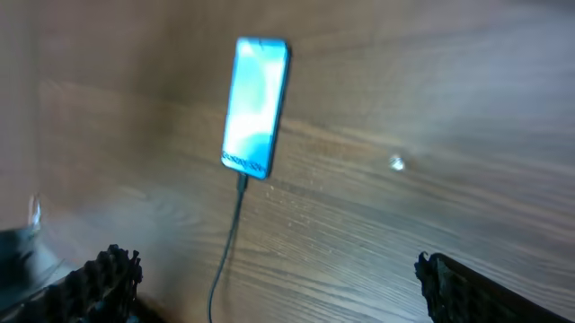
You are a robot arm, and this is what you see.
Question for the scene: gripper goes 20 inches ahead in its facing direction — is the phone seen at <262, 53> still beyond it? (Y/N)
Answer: N
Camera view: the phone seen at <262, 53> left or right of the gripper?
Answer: left
